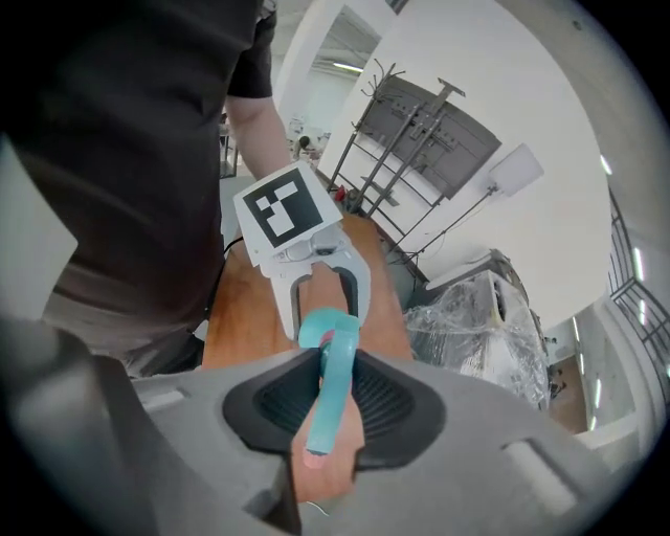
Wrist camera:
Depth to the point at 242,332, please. 31.6 cm.
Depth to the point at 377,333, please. 46.2 cm.
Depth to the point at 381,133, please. 118.0 cm.
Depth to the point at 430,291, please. 145.1 cm.
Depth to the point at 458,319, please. 46.7 cm.
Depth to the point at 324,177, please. 215.3 cm.
